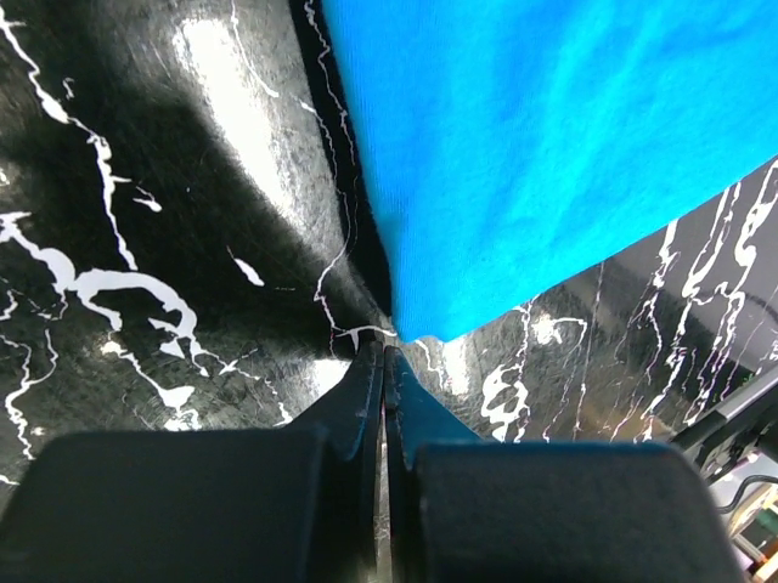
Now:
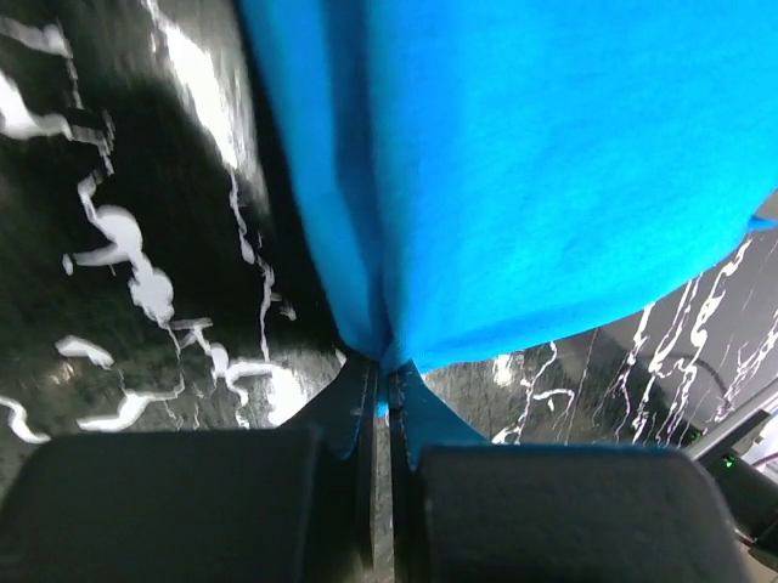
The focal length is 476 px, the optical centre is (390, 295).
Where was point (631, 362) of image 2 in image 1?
[658, 284]
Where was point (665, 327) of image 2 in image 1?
[700, 240]
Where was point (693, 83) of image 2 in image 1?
out of view
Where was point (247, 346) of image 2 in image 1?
[101, 250]
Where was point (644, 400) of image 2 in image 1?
[680, 332]
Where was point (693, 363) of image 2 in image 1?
[739, 288]
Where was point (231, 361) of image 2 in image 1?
[83, 270]
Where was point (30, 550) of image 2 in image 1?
on the gripper
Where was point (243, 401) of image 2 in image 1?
[119, 325]
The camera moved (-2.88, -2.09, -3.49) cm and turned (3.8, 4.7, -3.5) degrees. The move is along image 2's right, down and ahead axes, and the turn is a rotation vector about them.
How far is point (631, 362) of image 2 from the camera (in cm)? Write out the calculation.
Match in image 1: (658, 284)
Lens distortion: small
With the camera's turn undone = (658, 284) rotated by (-3.8, -4.7, 3.5) degrees = (608, 330)
Shift in y = 330 - 362 = -32 px
Pixels from centre = 330 - 295 = 35 px
Depth = (focal length * move down - pixels from centre * move ahead) / shift = (476 * (-2.09) - 35 * (-3.49)) / (-32) = (-994.84 - (-122.15)) / (-32) = -872.69 / (-32) = 27.3 cm
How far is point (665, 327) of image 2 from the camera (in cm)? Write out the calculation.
Match in image 1: (700, 240)
Lens distortion: small
With the camera's turn undone = (700, 240) rotated by (-3.8, -4.7, 3.5) degrees = (648, 291)
Shift in y = 291 - 327 = -36 px
Pixels from centre = 291 - 295 = -4 px
Depth = (focal length * move down - pixels from centre * move ahead) / shift = (476 * (-2.09) - (-4) * (-3.49)) / (-36) = (-994.84 - 13.96) / (-36) = -1008.8 / (-36) = 28.0 cm
